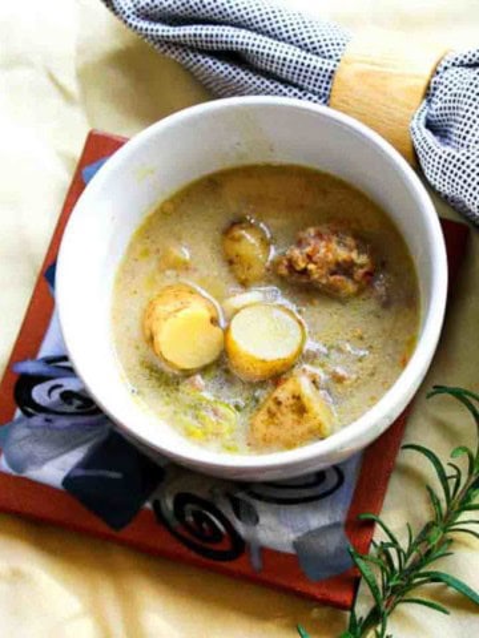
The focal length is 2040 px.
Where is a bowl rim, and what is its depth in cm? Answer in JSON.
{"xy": [378, 410], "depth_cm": 76.8}
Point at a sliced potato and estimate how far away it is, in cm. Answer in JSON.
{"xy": [184, 327], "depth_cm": 80.5}
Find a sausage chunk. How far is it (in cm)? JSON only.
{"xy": [327, 261], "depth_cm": 81.0}
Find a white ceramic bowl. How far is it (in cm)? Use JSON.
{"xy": [192, 161], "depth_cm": 83.6}
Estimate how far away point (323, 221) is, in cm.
82.8
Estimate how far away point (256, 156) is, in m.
0.84
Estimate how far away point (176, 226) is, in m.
0.84
